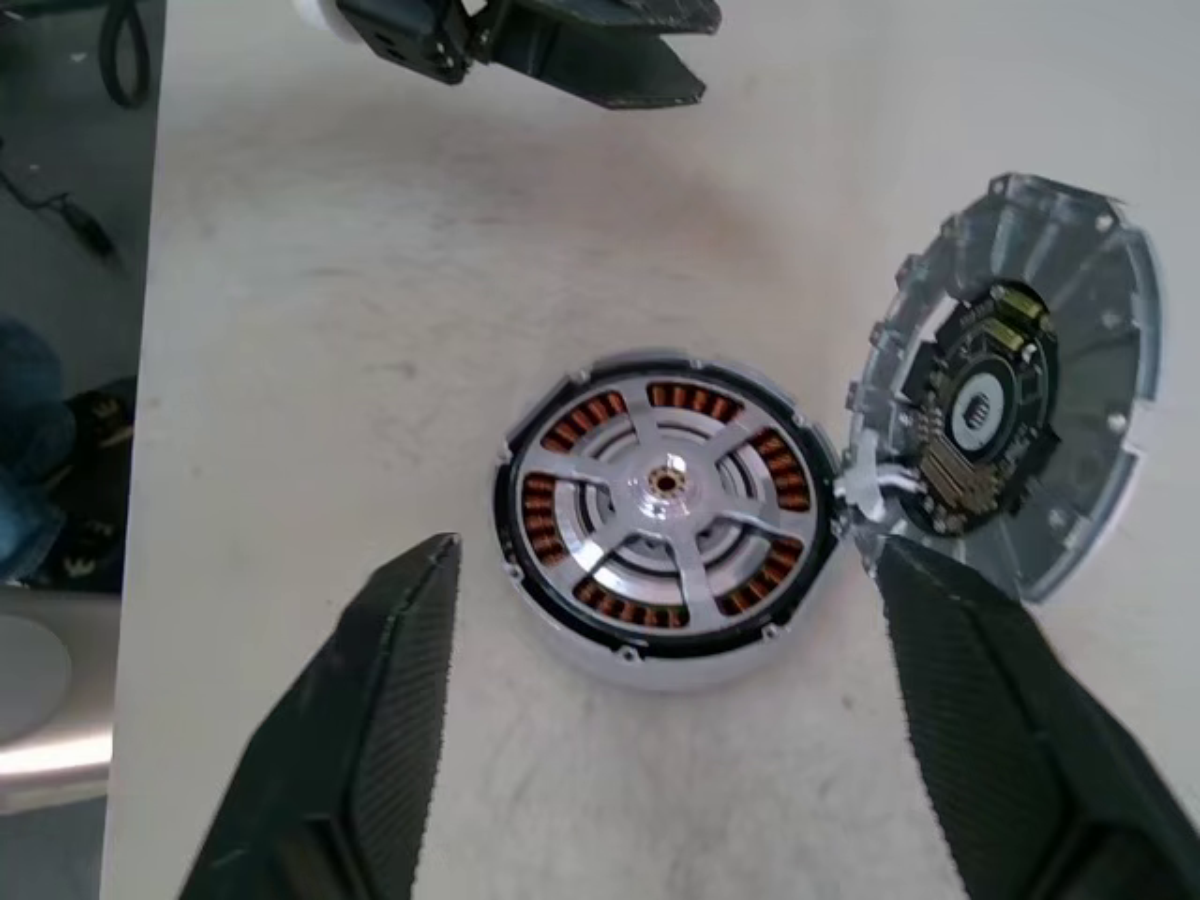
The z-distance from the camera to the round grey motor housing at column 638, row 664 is 17 cm.
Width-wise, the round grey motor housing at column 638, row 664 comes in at 9 cm.
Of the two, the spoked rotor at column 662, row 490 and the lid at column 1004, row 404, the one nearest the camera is the lid.
